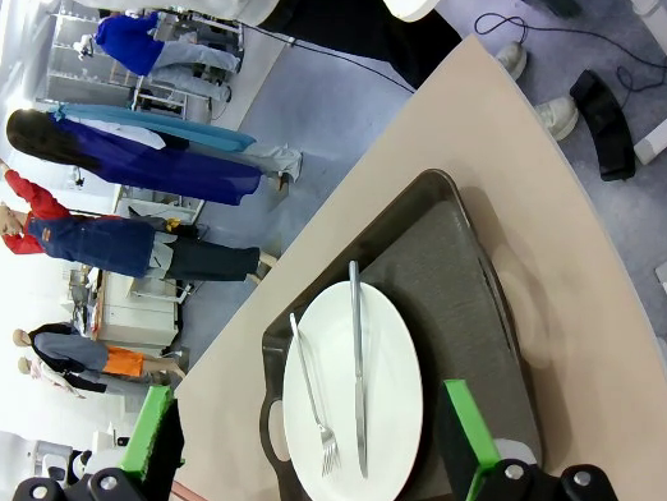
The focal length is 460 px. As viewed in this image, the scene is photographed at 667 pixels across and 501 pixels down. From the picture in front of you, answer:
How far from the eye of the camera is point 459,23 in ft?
5.536

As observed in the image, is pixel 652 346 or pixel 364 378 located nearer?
pixel 652 346

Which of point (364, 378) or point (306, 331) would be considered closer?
point (364, 378)

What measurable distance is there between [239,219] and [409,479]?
3.138 m

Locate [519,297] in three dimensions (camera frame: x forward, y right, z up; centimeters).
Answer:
(34.1, 14.6, -3.5)

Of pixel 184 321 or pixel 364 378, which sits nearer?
pixel 364 378

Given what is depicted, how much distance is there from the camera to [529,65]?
1.368 metres

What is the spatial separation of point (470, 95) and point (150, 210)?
3.951 m

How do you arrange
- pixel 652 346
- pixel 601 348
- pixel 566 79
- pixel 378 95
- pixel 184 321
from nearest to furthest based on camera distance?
pixel 652 346
pixel 601 348
pixel 566 79
pixel 378 95
pixel 184 321

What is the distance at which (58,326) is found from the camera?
3.692 m

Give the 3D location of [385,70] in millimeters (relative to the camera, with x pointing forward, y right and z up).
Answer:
(2094, 252, 863)

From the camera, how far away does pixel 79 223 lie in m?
2.215

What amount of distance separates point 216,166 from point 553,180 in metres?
2.221

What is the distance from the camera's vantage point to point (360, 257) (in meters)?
0.494

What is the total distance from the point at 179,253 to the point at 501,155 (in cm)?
235.9

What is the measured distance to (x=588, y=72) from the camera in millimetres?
1113

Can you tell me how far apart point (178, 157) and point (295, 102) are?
98.1 cm

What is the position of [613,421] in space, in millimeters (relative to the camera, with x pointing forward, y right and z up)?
(253, 189, -110)

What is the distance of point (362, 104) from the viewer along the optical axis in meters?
2.214

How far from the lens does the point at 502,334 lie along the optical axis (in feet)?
1.114

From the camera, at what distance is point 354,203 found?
21.99 inches

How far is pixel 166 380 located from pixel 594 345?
4.745 metres

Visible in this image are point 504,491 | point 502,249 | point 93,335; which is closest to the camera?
point 504,491
